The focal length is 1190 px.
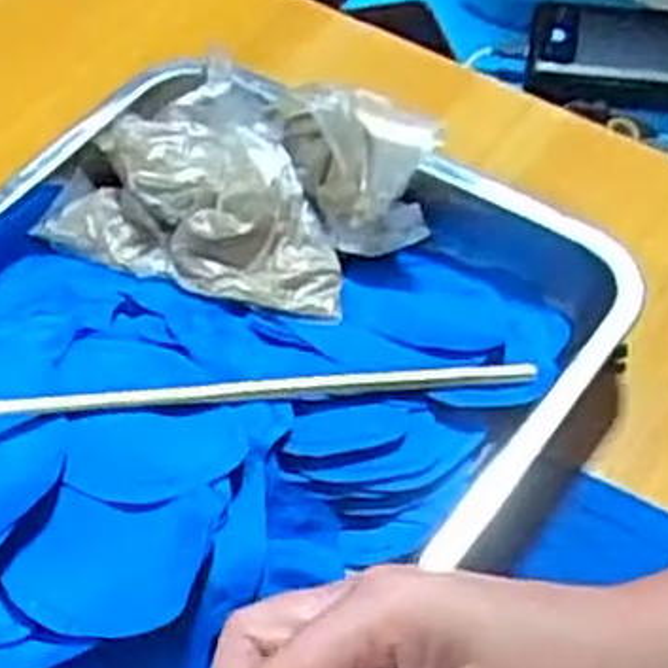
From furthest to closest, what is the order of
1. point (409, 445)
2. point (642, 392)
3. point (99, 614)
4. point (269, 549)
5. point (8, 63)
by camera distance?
point (8, 63)
point (642, 392)
point (409, 445)
point (269, 549)
point (99, 614)

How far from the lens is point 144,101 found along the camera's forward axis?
0.59m

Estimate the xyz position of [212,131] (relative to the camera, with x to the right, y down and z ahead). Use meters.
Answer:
(-0.058, -0.097, 0.572)

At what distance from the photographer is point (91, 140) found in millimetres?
580

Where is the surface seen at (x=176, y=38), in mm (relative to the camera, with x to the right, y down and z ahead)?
(-100, -187, 759)

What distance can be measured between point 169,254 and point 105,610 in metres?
0.20

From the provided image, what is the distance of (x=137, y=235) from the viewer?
1.809 feet

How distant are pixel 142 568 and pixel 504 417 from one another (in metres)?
0.18

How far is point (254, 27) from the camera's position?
741mm

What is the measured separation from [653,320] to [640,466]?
87 mm

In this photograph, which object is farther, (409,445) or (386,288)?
(386,288)

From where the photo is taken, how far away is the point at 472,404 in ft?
1.66

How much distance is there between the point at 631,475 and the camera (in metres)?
0.52

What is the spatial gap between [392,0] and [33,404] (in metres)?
0.60

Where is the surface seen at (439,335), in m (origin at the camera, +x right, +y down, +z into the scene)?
(0.047, 0.001, 0.531)

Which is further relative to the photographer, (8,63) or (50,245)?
(8,63)

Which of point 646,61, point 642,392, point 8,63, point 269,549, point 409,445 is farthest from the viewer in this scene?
point 646,61

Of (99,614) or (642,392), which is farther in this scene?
(642,392)

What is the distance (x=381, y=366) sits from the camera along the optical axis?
503 millimetres

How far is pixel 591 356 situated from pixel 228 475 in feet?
0.55

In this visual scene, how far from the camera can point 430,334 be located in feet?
1.74

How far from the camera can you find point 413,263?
567 mm

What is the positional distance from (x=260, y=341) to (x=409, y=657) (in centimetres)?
21.1
